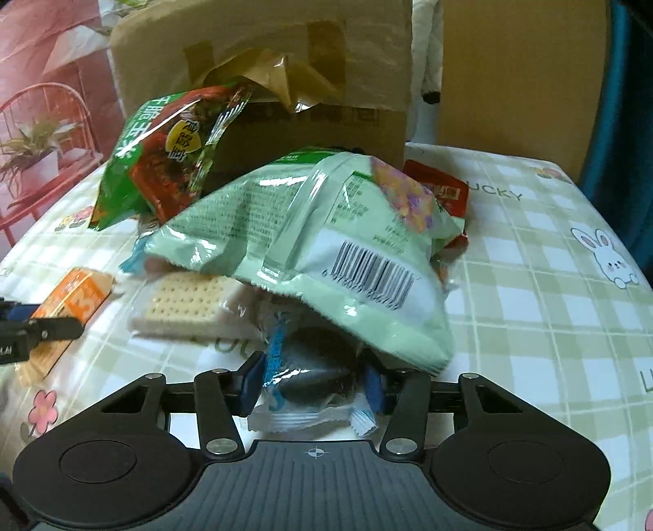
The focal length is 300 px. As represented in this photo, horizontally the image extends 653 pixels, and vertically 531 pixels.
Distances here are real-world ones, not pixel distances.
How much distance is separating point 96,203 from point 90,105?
2.831ft

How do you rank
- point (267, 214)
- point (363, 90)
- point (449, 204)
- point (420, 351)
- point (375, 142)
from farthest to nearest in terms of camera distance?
point (449, 204) → point (375, 142) → point (363, 90) → point (267, 214) → point (420, 351)

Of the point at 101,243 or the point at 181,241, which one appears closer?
the point at 181,241

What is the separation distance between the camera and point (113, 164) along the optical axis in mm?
175

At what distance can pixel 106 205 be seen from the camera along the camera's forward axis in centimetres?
19.7

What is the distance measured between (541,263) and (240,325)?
25.0 centimetres

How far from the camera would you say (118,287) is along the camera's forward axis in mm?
230

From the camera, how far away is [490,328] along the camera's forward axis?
0.583ft

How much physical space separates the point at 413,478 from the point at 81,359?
0.789ft

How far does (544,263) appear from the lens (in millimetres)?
217

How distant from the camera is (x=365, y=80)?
0.191 metres

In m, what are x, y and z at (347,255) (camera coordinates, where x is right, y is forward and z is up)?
(0.010, 0.102, 0.010)

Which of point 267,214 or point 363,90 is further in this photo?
point 363,90

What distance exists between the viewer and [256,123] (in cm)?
23.9

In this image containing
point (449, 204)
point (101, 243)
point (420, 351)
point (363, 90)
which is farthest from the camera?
point (101, 243)

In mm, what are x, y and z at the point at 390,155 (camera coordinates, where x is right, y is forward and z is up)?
(61, 233, 107)

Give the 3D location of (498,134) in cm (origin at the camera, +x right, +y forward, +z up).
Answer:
(36.4, 47.7, 29.9)

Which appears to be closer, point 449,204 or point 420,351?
point 420,351

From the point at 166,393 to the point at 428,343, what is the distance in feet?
0.276

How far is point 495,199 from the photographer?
29.2 centimetres

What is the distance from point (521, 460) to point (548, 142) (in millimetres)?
627

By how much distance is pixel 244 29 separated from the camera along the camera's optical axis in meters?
0.173

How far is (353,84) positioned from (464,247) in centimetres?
16.0
